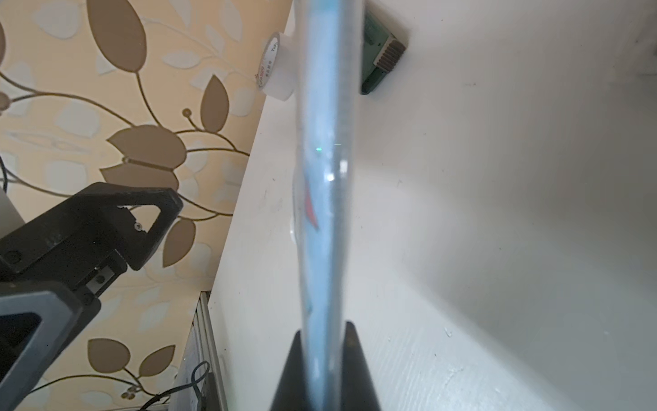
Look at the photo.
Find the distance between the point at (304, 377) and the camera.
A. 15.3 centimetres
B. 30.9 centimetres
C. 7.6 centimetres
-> C
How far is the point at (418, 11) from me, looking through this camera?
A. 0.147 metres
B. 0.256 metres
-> B
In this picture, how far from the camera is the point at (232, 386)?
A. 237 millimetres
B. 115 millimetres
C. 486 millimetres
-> C
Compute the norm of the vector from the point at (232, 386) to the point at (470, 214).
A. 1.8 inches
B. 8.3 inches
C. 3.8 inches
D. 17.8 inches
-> D
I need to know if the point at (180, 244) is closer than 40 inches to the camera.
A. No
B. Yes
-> B
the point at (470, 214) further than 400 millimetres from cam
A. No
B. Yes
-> A
